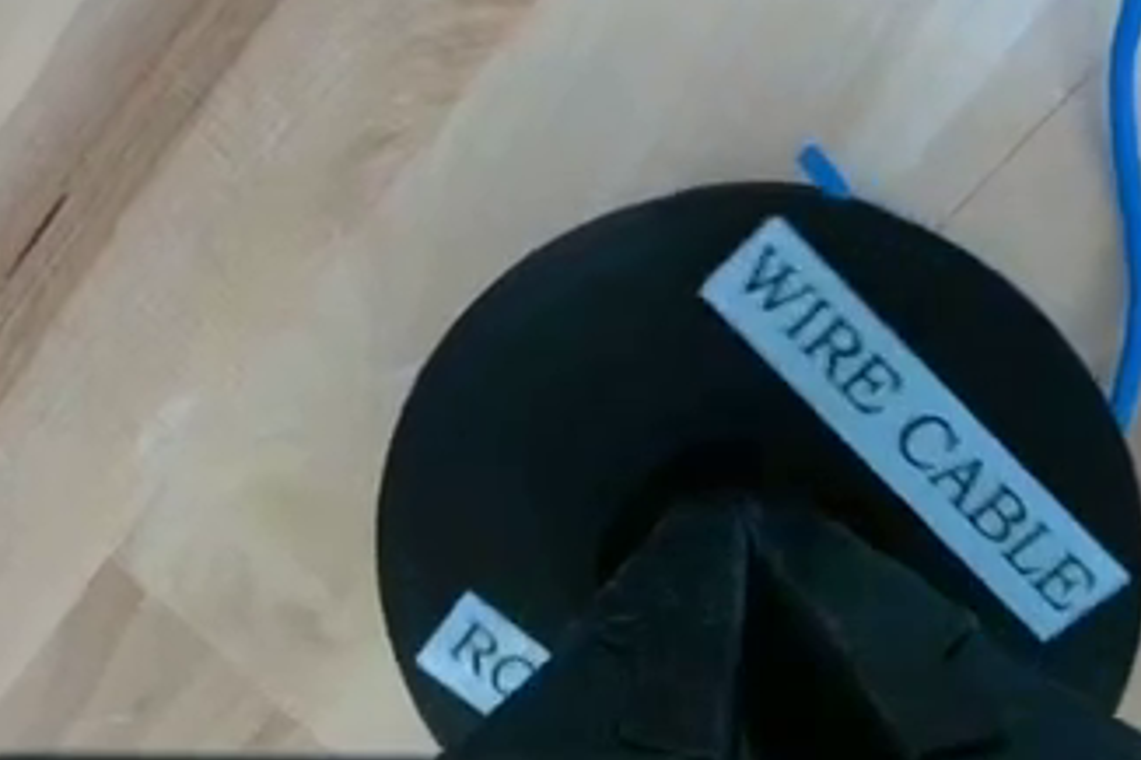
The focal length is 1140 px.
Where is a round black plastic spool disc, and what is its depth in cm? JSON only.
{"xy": [596, 404], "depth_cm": 12.0}
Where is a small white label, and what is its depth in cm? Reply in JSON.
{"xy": [775, 288], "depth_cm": 11.7}
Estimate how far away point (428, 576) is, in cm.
12.6
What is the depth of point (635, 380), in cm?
11.9
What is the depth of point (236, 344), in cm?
13.3
